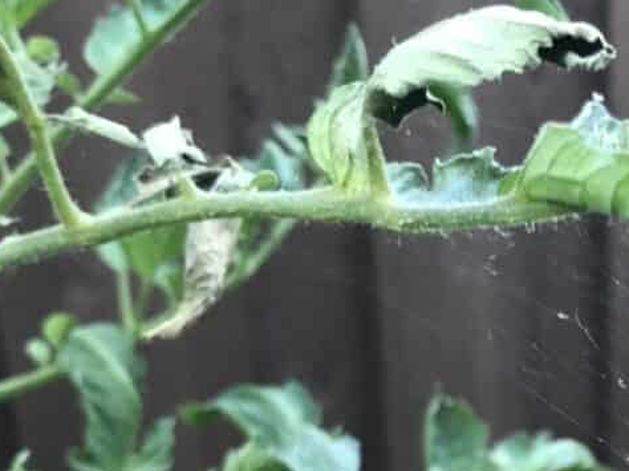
Between the curled leaf @ (441,80) and point (89,356), the more distant from the lens is point (89,356).
Looking through the camera, point (100,386) is about 51.5 cm away.
The camera is separated from point (385,8) by 70.3 cm.
The distance between the camera and point (40,430) comes out to 69.6 cm.
The distance separating the curled leaf @ (441,80) and point (40,430) is roughly 41.7 cm.
The distance separating point (100,386) and point (385,8) is roughly 24.4 cm.
